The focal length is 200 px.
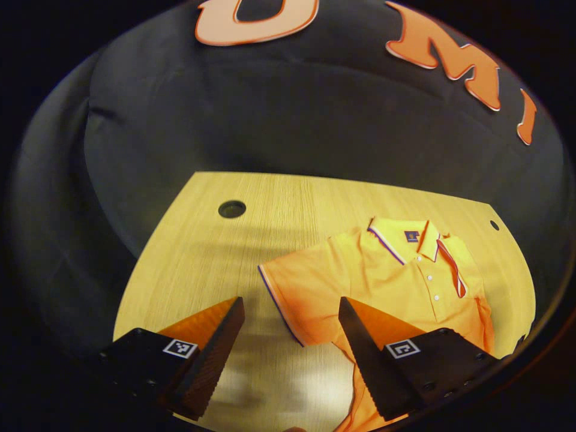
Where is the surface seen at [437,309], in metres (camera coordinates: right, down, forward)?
(0.251, 0.176, 0.210)

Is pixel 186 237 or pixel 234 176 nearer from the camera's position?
pixel 186 237

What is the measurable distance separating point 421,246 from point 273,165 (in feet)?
1.327

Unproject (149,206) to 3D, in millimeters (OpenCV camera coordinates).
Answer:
(-444, -37, 499)

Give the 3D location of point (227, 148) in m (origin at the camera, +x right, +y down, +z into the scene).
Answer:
(-0.145, -0.185, 0.421)

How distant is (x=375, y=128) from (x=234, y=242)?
41.7 cm

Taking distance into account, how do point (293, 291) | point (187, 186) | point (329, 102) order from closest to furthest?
1. point (293, 291)
2. point (329, 102)
3. point (187, 186)

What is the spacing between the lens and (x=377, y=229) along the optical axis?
0.342 meters

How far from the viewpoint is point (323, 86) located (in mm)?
303

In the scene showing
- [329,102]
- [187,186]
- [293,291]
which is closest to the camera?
[293,291]

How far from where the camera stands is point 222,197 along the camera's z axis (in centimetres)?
40.7

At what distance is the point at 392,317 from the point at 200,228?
0.338m

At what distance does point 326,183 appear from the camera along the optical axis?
18.60 inches

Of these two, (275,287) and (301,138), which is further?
(301,138)

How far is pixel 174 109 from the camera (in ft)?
1.039

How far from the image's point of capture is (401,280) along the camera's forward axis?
25.6cm

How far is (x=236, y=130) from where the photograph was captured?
386 millimetres

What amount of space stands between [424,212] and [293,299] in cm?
41.2

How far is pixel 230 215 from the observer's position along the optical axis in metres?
0.366

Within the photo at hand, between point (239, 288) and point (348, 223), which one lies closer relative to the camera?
point (239, 288)

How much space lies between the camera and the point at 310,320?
21.7cm

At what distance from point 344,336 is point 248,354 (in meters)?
0.126

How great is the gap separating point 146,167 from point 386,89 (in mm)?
643
